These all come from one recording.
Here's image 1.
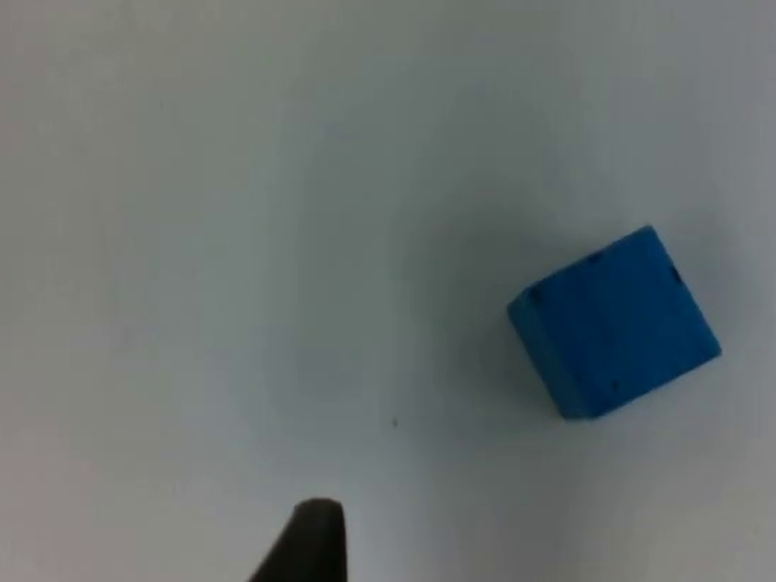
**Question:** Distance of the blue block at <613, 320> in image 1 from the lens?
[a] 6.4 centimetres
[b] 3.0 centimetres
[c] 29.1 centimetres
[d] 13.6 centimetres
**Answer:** c

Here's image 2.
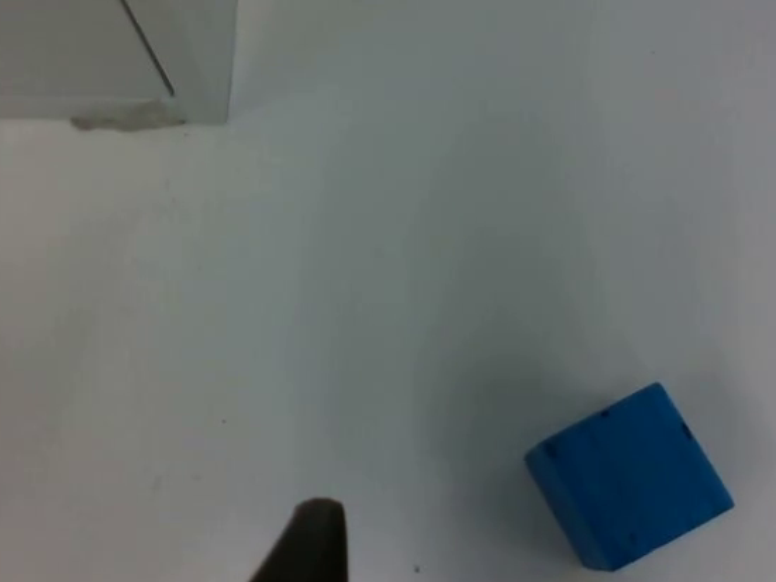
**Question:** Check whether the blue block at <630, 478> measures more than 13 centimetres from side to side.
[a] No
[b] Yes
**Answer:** a

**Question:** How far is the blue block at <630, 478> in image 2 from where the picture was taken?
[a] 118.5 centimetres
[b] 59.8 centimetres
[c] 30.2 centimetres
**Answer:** c

